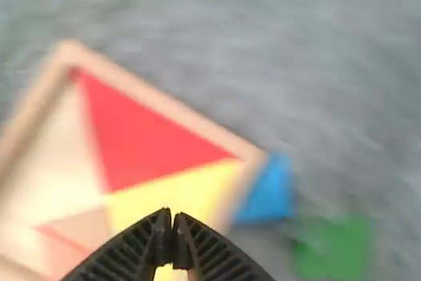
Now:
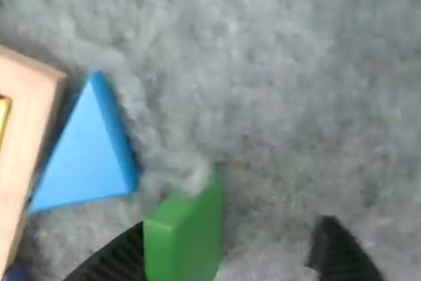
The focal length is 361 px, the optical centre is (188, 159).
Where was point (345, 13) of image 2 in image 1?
[366, 119]
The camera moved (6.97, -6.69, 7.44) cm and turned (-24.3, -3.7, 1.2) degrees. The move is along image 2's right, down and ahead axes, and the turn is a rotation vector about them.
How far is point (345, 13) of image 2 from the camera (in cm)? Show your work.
Same point in image 1: (366, 119)
Lens distortion: small
Corrected for the turn = (366, 119) rotated by (24.3, 3.7, -1.2) degrees = (425, -65)
Shift in x = 425 - 345 = 80 px
Pixels from centre = 425 - 188 = 237 px
Depth = (focal length · move right - pixels from centre · move ahead) / shift = (361 · 6.97 - 237 · 7.44) / 80 = (2516.17 - 1763.28) / 80 = 752.89 / 80 = 9.4 cm
